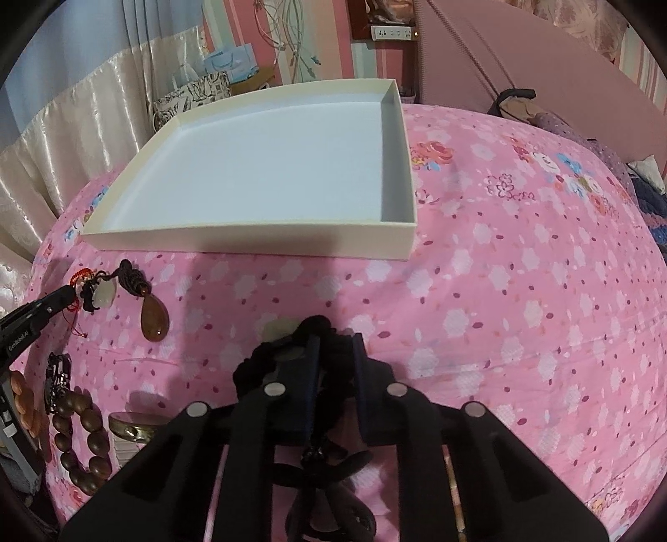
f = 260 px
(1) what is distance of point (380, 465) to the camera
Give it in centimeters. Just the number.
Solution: 9.5
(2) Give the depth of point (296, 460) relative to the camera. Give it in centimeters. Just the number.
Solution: 10.1
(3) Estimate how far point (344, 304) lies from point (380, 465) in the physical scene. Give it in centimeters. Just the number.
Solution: 8.9
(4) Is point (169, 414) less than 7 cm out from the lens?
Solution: Nope.
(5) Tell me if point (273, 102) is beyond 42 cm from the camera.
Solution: Nope.
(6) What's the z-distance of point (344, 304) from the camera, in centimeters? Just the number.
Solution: 14.3
